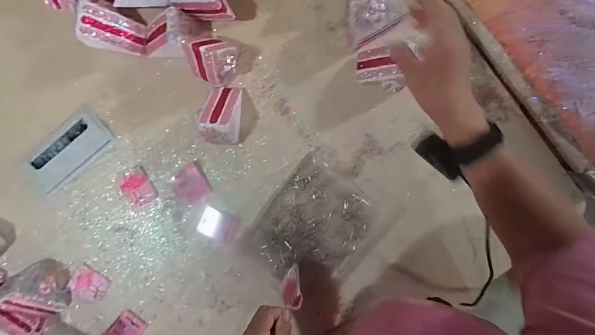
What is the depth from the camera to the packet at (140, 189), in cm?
50.7
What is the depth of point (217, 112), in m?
0.439
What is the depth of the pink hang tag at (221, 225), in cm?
51.8
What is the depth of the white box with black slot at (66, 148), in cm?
52.0
